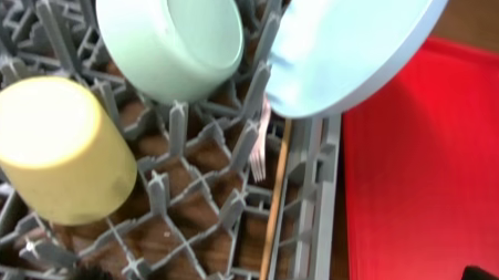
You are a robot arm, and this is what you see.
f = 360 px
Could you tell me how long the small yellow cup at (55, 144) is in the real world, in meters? 0.098 meters
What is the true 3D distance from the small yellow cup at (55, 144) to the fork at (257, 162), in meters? 0.160 meters
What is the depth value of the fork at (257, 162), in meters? 0.313 meters
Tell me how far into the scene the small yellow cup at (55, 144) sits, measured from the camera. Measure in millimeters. 184 millimeters
